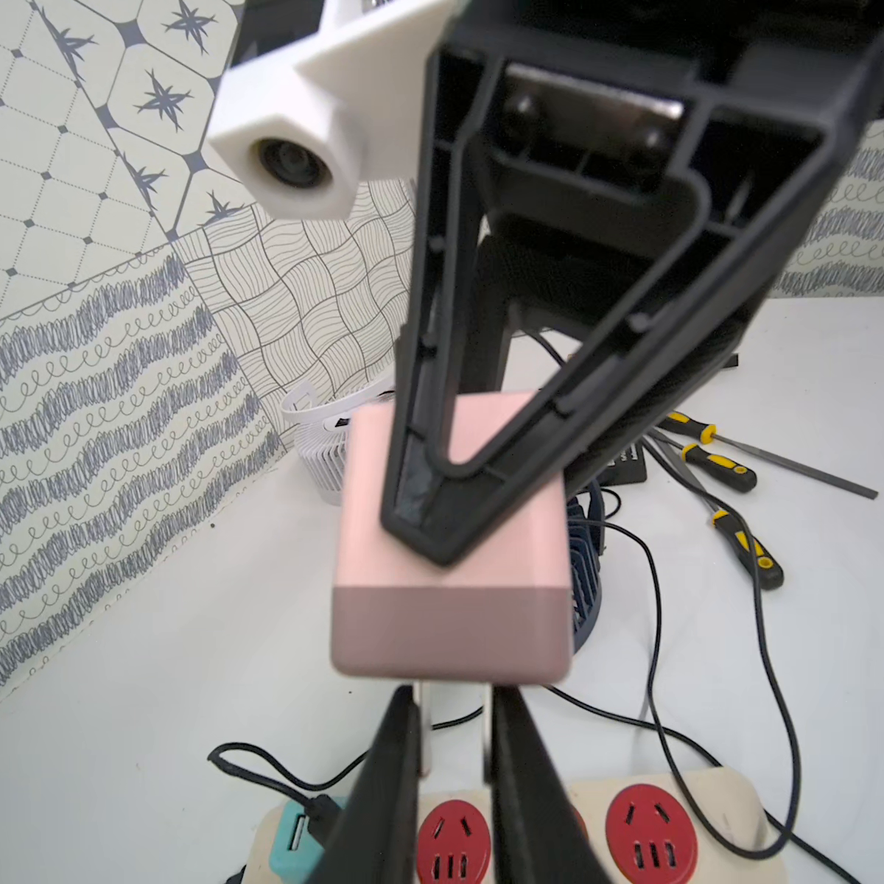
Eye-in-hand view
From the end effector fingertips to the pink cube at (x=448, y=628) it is 1.2 in.
